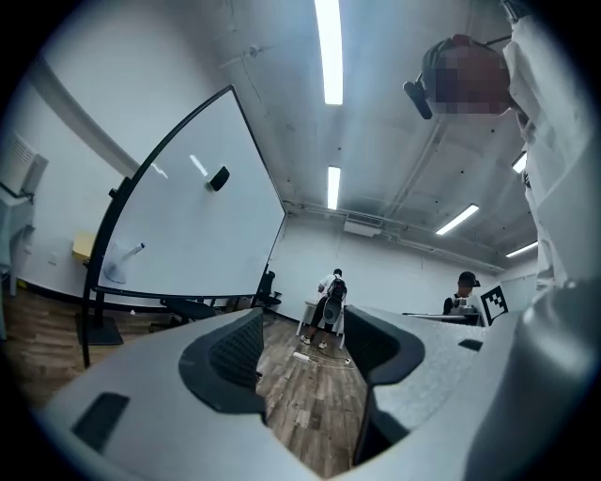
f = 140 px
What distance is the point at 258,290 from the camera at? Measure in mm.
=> 1316 mm
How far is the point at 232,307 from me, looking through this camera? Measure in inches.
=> 104.0 in
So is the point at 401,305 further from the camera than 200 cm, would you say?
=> Yes
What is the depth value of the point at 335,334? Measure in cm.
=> 327.9 cm
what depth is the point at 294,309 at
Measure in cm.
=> 367.1 cm
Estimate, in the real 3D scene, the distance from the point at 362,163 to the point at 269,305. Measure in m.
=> 4.164 m
